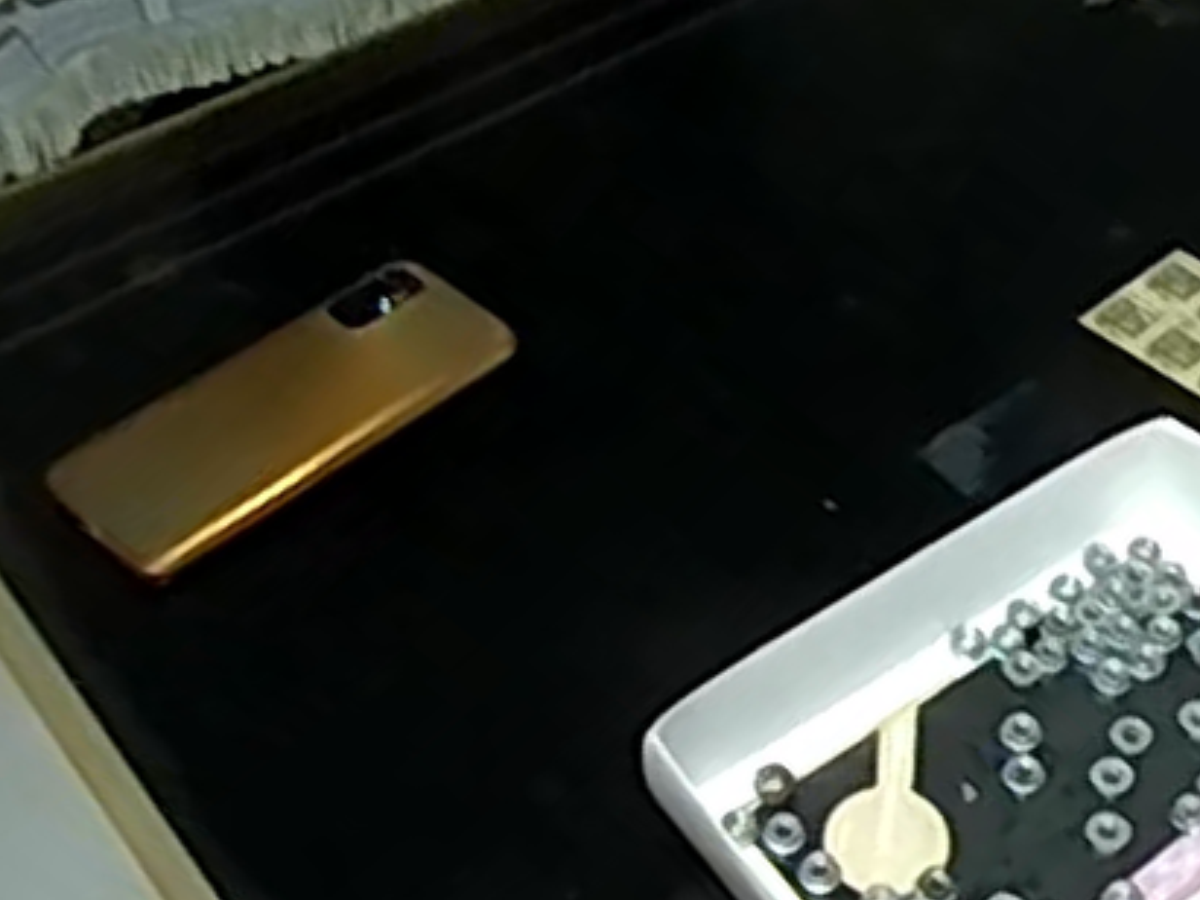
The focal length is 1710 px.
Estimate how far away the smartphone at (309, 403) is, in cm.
61.9
